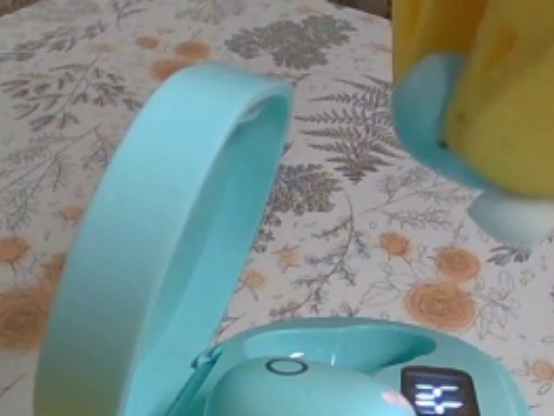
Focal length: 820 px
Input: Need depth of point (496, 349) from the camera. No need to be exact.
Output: About 17 inches.
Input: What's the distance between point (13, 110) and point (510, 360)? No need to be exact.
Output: About 15 inches.
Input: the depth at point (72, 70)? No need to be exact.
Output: About 25 inches.
